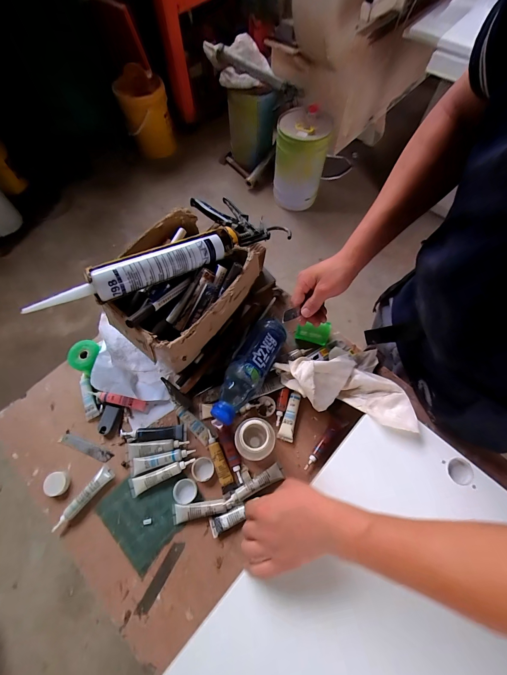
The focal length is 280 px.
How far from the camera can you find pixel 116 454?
18.73 inches

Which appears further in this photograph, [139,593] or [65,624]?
[65,624]

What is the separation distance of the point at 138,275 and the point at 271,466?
14.45 inches

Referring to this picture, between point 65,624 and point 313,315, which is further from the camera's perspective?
point 65,624

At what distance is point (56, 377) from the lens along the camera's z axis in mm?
527

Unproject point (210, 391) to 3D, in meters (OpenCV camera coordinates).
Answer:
(-0.079, 0.098, 0.516)

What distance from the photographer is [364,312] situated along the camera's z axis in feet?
4.74

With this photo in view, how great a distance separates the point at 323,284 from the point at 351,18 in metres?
2.07

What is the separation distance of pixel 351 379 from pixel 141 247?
42.3cm

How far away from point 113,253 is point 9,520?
146.5 cm

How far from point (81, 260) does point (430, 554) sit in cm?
208.1

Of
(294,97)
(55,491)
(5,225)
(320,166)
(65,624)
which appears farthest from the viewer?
(294,97)

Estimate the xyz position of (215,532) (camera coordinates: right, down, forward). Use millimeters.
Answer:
(-57, 295, 425)

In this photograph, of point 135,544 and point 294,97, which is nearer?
point 135,544

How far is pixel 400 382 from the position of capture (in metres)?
0.54

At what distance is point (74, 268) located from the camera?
1.75 meters

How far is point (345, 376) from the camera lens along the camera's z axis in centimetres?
45.9

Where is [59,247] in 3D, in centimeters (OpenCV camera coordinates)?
(-114.0, -52.9, 165.4)

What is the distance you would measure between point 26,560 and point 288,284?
159.6cm

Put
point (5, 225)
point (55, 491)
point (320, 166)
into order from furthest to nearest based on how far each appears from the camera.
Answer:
point (320, 166) > point (5, 225) > point (55, 491)

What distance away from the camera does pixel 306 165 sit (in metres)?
1.73

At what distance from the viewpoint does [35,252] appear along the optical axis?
158.0cm

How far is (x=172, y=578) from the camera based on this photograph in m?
0.41
